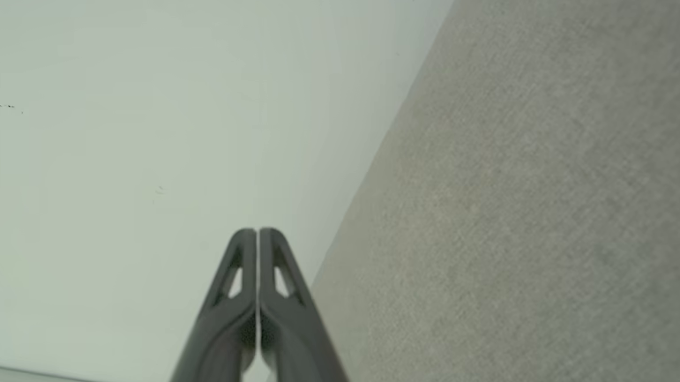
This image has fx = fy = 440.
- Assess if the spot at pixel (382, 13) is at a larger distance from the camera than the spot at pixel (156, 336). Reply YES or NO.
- NO
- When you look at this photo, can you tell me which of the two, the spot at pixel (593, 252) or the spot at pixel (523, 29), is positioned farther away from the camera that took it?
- The spot at pixel (523, 29).
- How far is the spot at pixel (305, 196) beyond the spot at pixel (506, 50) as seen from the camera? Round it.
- The spot at pixel (305, 196) sits 43 centimetres further back.
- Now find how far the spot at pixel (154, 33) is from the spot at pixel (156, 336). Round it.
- I get 64 centimetres.
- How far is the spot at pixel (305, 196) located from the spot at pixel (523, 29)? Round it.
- 48 centimetres
